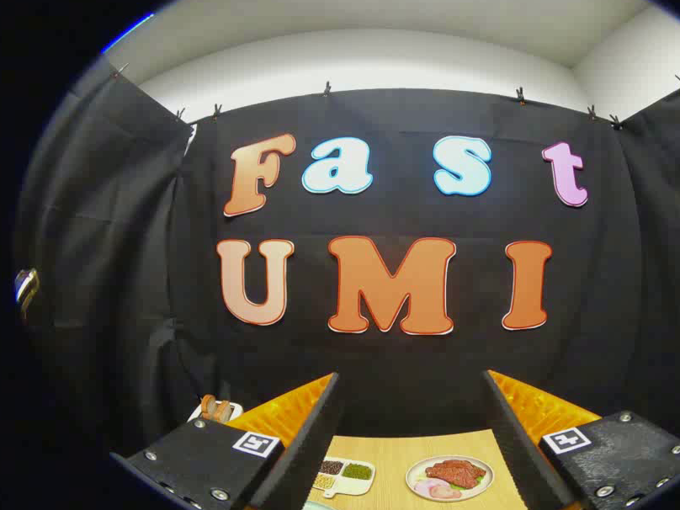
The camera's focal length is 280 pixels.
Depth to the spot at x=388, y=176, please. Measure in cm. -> about 82.4 cm
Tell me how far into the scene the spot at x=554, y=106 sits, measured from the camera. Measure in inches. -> about 28.2 in
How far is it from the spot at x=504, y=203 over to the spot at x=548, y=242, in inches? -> about 8.1 in
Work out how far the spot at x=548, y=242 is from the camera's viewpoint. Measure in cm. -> about 67.5 cm
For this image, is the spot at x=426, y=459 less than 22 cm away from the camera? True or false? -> false
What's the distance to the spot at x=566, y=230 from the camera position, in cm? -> about 66.1 cm
